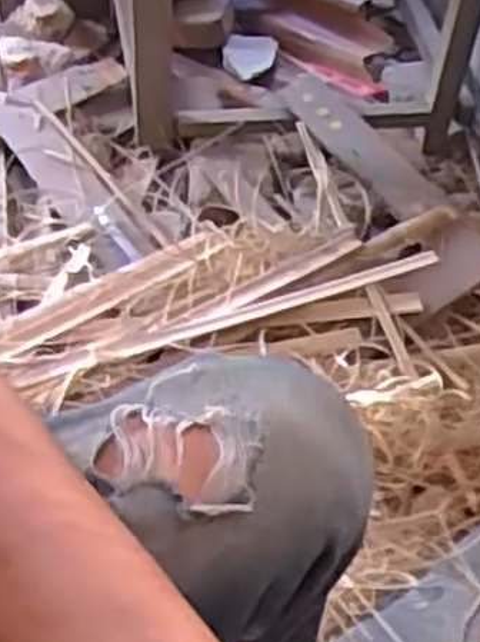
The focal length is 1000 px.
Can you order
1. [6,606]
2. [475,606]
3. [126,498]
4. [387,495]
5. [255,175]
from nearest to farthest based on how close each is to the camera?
1. [6,606]
2. [126,498]
3. [475,606]
4. [387,495]
5. [255,175]

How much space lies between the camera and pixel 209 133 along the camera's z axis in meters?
1.325

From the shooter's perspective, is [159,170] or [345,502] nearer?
[345,502]

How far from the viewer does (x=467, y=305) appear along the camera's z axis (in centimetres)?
119.1

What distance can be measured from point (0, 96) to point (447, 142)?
63.5 cm

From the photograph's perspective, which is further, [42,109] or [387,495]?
[42,109]

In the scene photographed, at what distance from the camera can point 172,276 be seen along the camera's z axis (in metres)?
1.136

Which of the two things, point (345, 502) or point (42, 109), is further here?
point (42, 109)

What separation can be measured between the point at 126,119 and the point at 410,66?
441mm

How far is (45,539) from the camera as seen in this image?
0.365 meters

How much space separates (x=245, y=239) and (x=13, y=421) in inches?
30.46

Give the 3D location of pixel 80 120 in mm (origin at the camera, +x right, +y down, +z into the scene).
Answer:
(-217, -274, 1354)

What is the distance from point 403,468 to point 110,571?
2.196 feet

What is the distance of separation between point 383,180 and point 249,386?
871 mm

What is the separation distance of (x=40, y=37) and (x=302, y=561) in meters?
1.214

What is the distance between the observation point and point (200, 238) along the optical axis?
1.167 meters

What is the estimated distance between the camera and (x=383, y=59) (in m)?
1.492

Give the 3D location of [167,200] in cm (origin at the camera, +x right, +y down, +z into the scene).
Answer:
(-9.2, -15.4, 127.6)

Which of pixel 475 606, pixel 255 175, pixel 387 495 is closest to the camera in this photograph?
pixel 475 606

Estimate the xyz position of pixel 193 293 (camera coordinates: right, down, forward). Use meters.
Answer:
(-0.052, -0.031, 1.127)

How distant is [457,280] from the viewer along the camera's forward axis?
115.4 cm

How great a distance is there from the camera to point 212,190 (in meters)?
1.280

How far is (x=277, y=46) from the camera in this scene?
153.6cm
